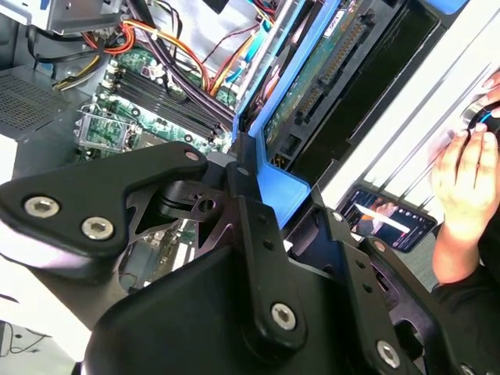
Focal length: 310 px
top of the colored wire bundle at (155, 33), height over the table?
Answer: around 4.0 inches
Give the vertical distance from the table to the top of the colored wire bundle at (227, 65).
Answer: around 2.9 inches
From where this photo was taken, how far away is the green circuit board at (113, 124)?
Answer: around 16.2 inches
